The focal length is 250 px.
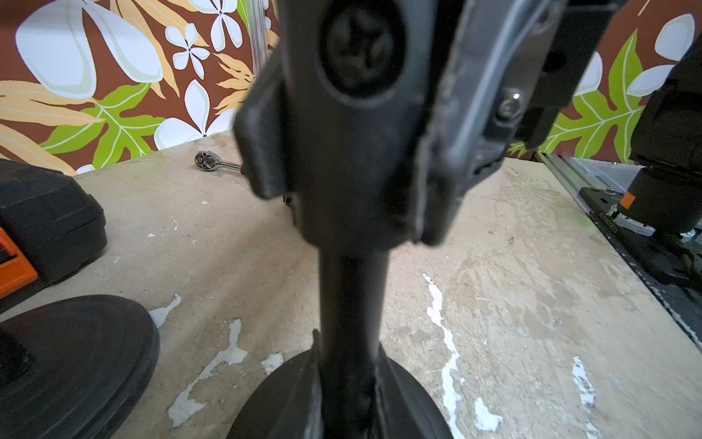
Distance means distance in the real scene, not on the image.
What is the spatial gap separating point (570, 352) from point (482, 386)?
7.7 cm

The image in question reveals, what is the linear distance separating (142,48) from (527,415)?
690 millimetres

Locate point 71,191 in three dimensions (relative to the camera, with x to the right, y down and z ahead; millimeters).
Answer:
(-219, -18, 194)

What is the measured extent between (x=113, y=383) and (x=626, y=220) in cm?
49.2

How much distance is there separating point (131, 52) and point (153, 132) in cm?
12.7

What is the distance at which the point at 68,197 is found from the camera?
0.625 feet

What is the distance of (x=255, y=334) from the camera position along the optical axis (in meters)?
0.172

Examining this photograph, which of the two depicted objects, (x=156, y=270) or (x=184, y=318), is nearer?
(x=184, y=318)

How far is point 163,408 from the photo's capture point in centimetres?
13.4

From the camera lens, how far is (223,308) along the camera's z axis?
18.9 cm

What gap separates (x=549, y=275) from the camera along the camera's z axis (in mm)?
236

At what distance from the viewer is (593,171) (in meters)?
0.474

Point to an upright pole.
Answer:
[351,296]

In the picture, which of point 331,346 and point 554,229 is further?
point 554,229

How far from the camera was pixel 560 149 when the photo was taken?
548mm

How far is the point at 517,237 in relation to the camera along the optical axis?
0.287m

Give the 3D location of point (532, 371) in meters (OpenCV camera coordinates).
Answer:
(0.121, 0.096, 0.161)

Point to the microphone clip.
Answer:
[357,114]

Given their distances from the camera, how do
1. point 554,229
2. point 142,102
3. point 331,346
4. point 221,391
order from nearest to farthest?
point 331,346, point 221,391, point 554,229, point 142,102

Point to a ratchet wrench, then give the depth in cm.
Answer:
(212, 161), 38.9 cm
